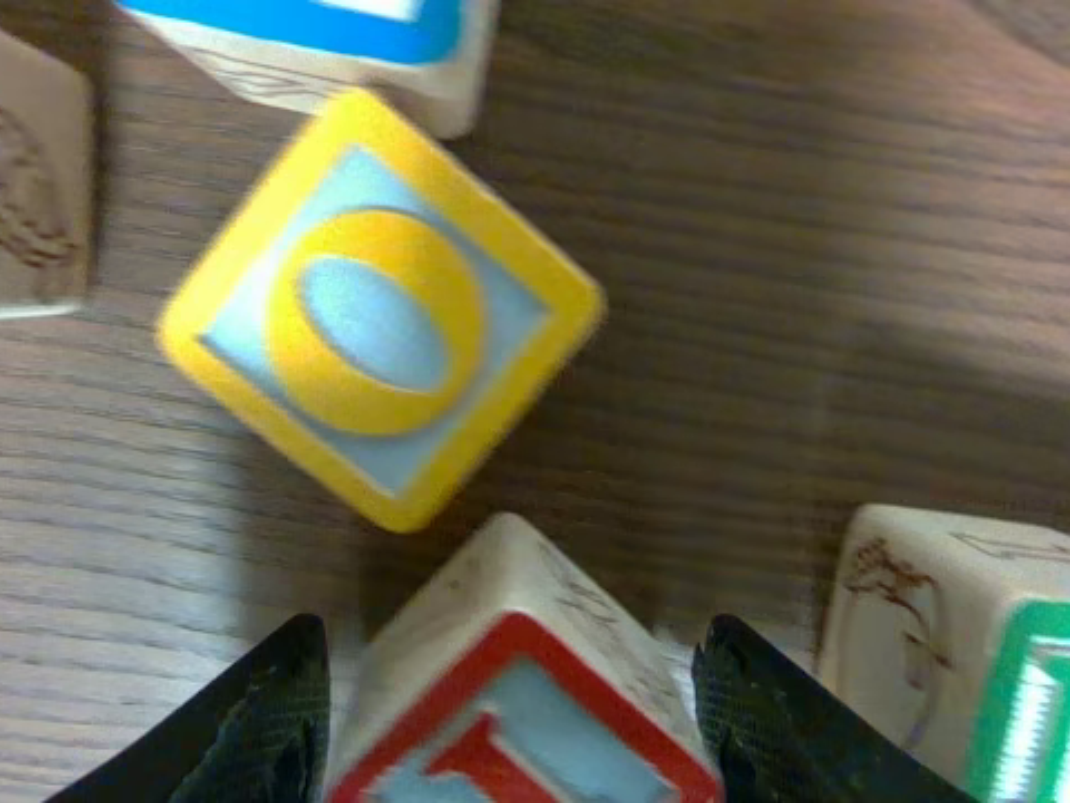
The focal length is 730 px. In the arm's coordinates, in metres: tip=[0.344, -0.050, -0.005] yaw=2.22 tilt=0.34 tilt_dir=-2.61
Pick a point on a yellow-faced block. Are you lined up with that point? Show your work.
Yellow-faced block: at (380, 313)
Spot straight below the gripper: (499, 658)
Offset right in the image ≈ -0.012 m
Offset up in the image ≈ 0.045 m
Image right, in the arm's axes = (cos(yaw), sin(yaw)) = (cos(2.22), sin(2.22)) = (-0.605, 0.797)
Image up, in the arm's axes = (-sin(yaw), cos(yaw)) = (-0.797, -0.605)
Move = offset right × image right + offset up × image up = -0.012 × (-0.605, 0.797) + 0.045 × (-0.797, -0.605) = (-0.029, -0.037) m
Goal = tip + move = (0.344, -0.050) + (-0.029, -0.037) = (0.315, -0.087) m
Length of the move = √((-0.029)² + (-0.037)²) = 0.047 m
Lined up (within 0.02 m)? 0.047 ≥ 0.02, so no
